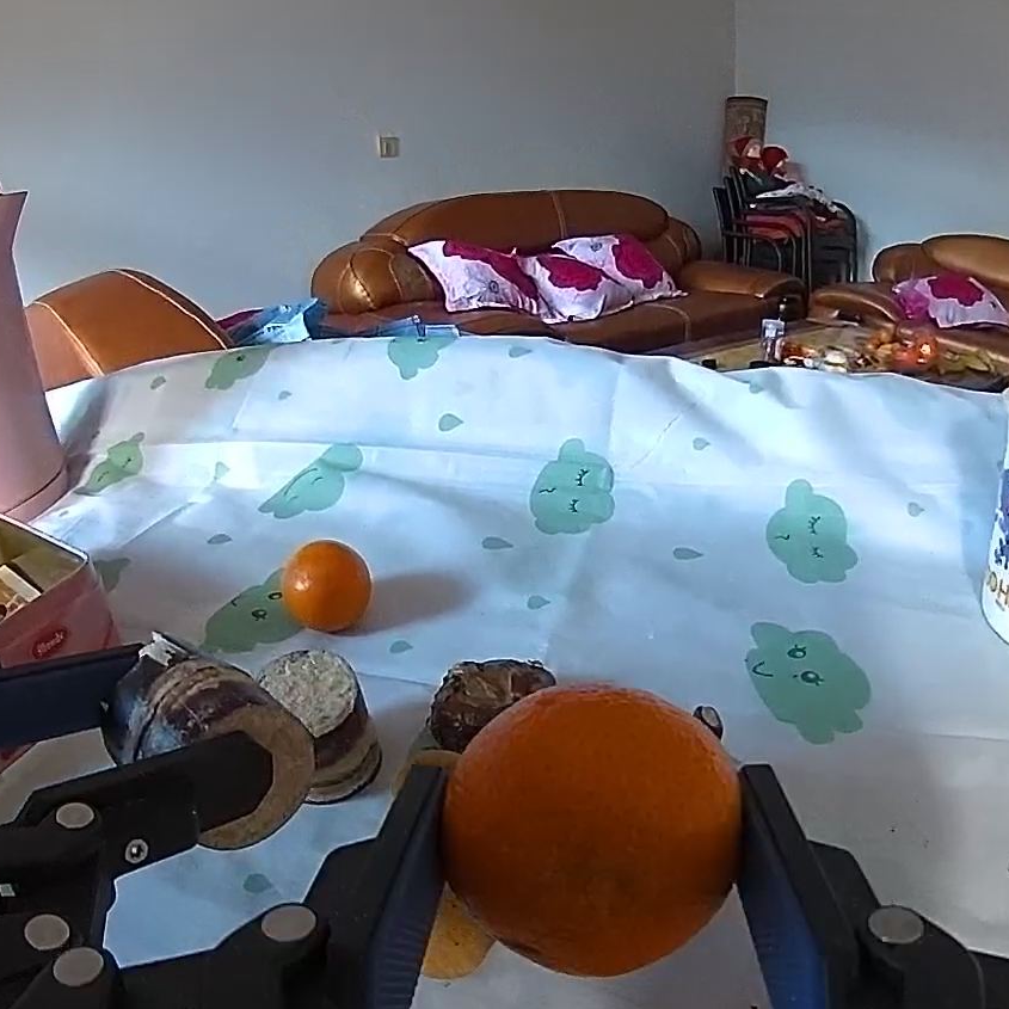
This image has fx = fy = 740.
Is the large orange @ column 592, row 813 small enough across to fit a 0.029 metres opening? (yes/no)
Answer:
No
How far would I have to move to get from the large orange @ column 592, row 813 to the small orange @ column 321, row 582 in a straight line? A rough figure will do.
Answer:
0.20 metres
